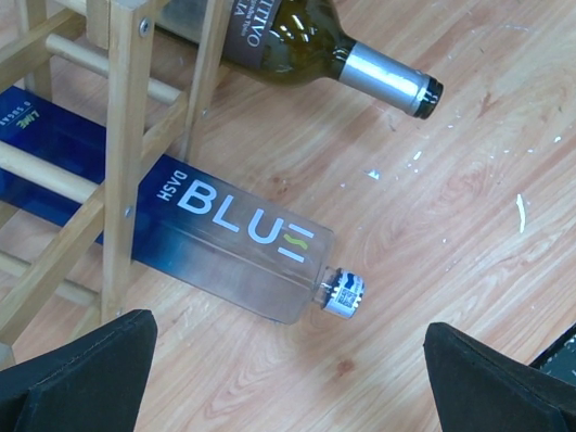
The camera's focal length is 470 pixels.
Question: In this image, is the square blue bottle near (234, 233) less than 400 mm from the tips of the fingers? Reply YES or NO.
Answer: YES

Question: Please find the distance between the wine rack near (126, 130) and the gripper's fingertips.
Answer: About 119 mm

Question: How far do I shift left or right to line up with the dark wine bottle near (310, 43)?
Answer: 10 mm right

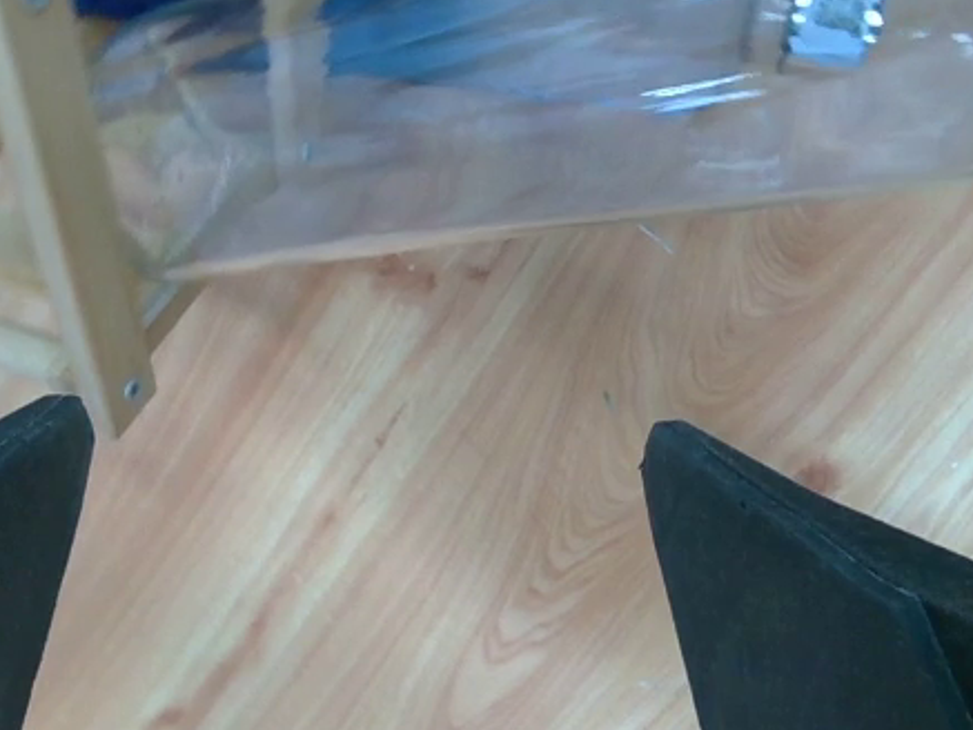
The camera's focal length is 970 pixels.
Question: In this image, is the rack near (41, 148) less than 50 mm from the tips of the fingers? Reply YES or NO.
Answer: NO

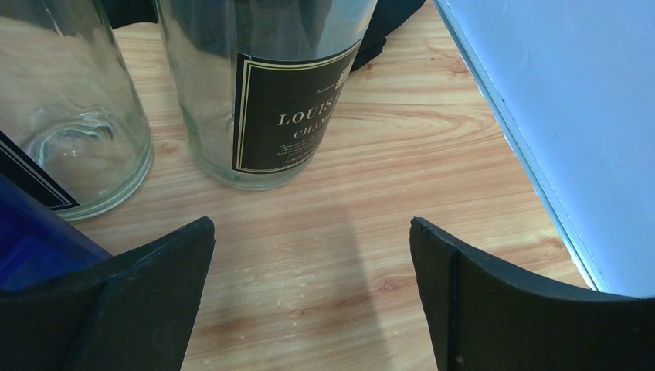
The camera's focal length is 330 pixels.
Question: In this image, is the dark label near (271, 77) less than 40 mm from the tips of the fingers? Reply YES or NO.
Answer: NO

